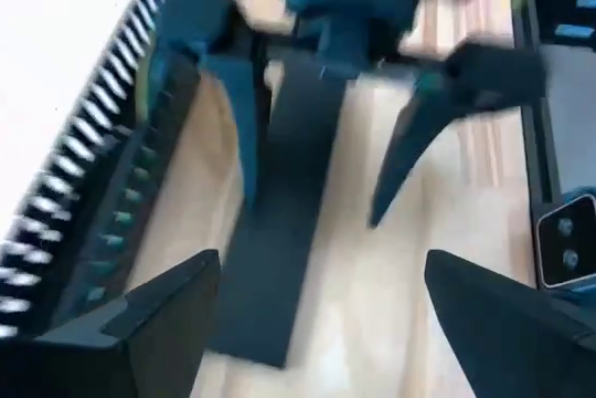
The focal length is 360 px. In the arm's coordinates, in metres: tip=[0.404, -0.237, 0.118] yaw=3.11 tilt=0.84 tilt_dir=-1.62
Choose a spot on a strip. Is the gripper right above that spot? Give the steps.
Strip: pixel (289, 210)
Going straight down, the gripper lands at: (304, 329)
Error right in the image ≈ -0.010 m
Error up in the image ≈ 0.078 m
Image right, in the arm's axes = (cos(yaw), sin(yaw)) = (cos(3.11), sin(3.11)) = (-1.000, 0.032)
Image up, in the arm's axes = (-sin(yaw), cos(yaw)) = (-0.032, -1.000)
Move = error right × image right + error up × image up = -0.010 × (-1.000, 0.032) + 0.078 × (-0.032, -1.000) = (0.008, -0.078) m
New position = tip + move = (0.404, -0.237) + (0.008, -0.078) = (0.412, -0.315) m
Distance to move = √(0.008² + (-0.078)²) = 0.078 m
Lined up (within 0.02 m)? 0.078 ≥ 0.02, so no
